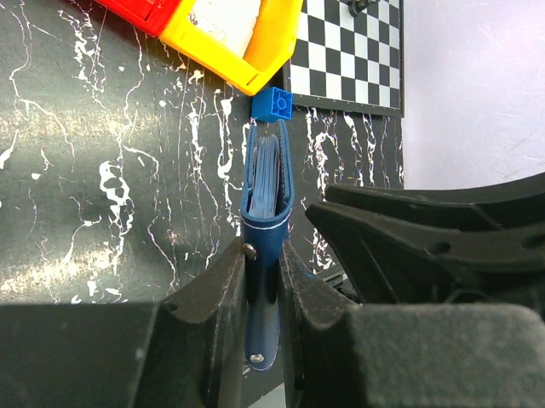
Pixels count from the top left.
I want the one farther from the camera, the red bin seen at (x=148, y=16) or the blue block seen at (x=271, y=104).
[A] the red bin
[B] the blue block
B
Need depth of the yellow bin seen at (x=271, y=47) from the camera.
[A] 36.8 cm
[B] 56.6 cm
A
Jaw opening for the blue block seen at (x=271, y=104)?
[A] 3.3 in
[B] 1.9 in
B
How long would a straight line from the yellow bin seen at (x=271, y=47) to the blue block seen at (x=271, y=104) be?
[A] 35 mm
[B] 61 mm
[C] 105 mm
B
